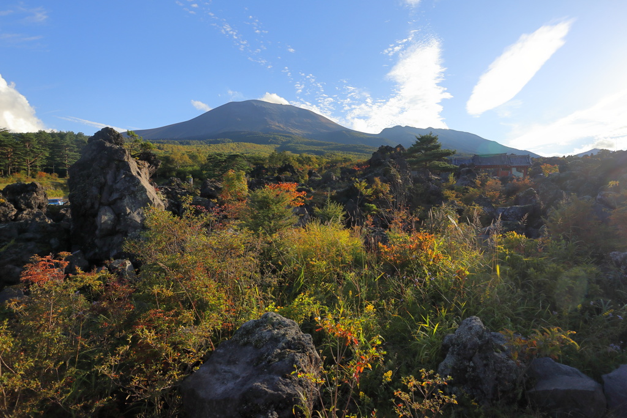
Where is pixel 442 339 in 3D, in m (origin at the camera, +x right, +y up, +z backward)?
(1.18, -1.19, -2.54)

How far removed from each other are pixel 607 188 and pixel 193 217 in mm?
11750

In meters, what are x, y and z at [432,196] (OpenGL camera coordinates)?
(6.42, 0.69, -15.01)

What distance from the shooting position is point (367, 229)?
17.9ft

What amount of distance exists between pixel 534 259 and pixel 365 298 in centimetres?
223

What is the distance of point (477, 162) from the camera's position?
115 ft

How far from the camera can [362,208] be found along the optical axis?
11.9 m

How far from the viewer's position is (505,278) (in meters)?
3.23

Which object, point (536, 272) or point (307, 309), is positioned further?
point (536, 272)

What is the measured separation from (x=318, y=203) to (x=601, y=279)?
35.2 feet

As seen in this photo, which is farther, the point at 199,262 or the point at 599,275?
the point at 599,275

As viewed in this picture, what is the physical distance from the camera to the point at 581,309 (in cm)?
285

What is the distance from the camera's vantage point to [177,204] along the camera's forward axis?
43.0 ft

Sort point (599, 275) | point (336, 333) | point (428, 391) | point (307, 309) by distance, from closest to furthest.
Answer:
point (336, 333)
point (428, 391)
point (307, 309)
point (599, 275)

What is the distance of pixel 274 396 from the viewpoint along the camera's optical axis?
1.71m

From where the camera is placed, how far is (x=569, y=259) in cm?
369

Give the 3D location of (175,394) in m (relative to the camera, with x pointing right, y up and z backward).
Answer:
(-0.98, -1.31, -1.97)

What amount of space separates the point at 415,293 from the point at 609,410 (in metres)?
1.61

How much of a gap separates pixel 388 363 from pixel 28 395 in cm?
245

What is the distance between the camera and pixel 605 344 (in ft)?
7.82

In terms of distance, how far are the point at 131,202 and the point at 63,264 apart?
25.6 feet

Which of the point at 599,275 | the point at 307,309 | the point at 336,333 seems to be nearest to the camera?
the point at 336,333
